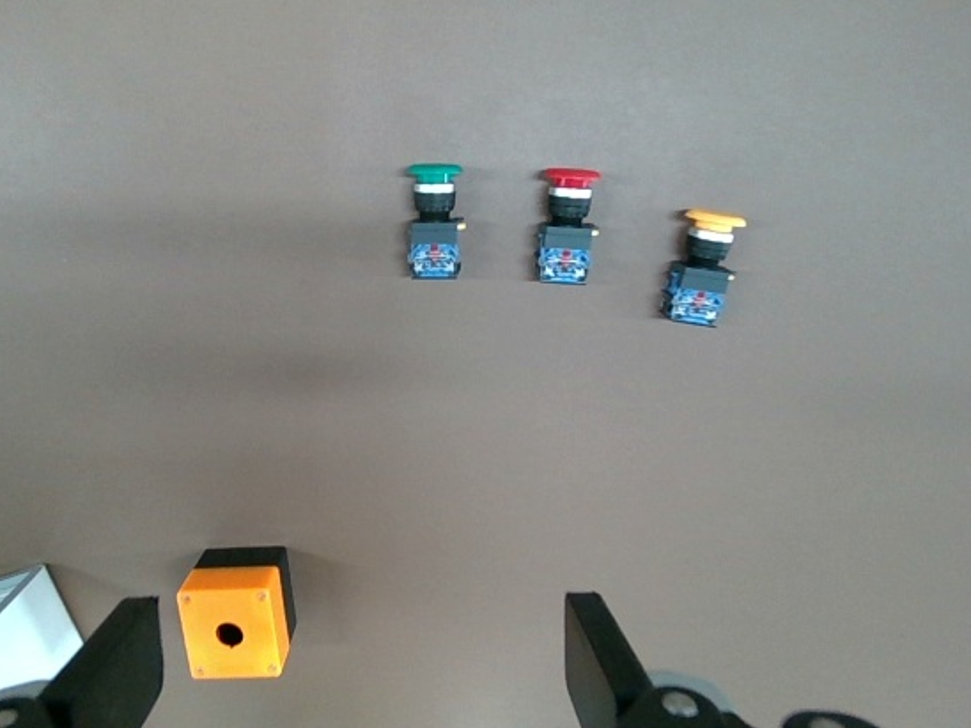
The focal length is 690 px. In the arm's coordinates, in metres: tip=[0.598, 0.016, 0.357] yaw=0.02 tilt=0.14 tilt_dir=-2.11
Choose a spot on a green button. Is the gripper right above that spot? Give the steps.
Green button: pixel (436, 224)
Going straight down, the gripper lands at: (425, 323)
Gap right in the picture ≈ 0.008 m
Gap up in the picture ≈ 0.074 m
Picture right, in the arm's axes = (cos(yaw), sin(yaw)) = (cos(0.02), sin(0.02)) = (1.000, 0.020)
Picture up, in the arm's axes = (-sin(yaw), cos(yaw)) = (-0.020, 1.000)
Move = gap right × picture right + gap up × picture up = 0.008 × (1.000, 0.020) + 0.074 × (-0.020, 1.000) = (0.007, 0.074) m
Goal = tip + move = (0.598, 0.016) + (0.007, 0.074) = (0.605, 0.090) m
Distance to move = √(0.007² + 0.074²) = 0.074 m
Lined up (within 0.02 m)? 0.074 ≥ 0.02, so no
